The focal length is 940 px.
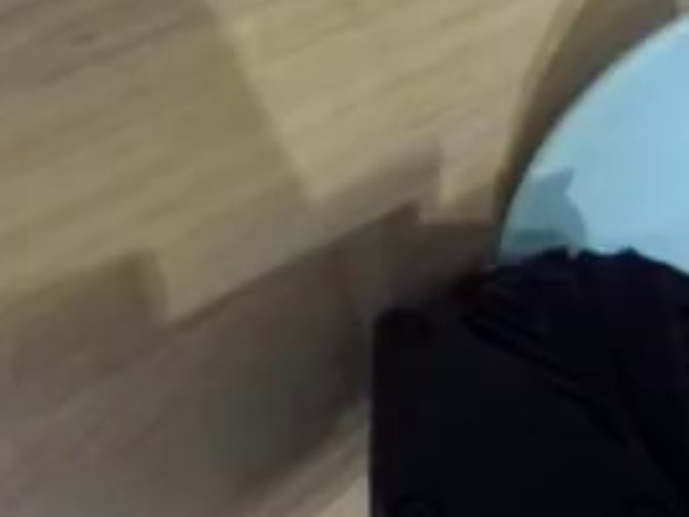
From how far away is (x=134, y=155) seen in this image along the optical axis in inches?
4.74

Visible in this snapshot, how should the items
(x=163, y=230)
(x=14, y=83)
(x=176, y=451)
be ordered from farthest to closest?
(x=176, y=451), (x=163, y=230), (x=14, y=83)

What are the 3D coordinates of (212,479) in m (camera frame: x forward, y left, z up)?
(0.158, 0.022, -0.037)

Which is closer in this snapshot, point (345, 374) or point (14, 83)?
point (14, 83)

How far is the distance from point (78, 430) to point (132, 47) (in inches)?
2.14

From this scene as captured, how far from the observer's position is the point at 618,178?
0.628 feet

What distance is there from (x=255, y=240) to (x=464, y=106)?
50 mm

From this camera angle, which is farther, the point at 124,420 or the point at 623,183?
the point at 623,183

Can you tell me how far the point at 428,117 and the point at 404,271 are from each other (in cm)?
3.0

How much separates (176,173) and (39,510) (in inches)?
2.00

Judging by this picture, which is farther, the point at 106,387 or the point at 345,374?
the point at 345,374

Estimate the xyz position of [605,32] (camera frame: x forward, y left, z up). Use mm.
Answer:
(189, -53, 46)

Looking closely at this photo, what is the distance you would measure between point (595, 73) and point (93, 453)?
0.380 feet

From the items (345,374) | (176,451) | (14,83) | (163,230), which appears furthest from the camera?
(345,374)

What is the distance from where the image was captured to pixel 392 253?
17.1 centimetres

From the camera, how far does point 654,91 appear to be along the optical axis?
0.606 feet

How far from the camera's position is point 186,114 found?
0.405 feet

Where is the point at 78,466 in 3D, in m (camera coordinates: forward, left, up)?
(0.135, 0.038, -0.029)

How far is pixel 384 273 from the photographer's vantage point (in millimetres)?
171

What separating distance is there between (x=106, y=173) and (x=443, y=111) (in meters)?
0.07

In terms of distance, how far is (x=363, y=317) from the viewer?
0.17 meters

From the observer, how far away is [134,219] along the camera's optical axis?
12.4 centimetres

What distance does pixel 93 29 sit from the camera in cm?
10.9
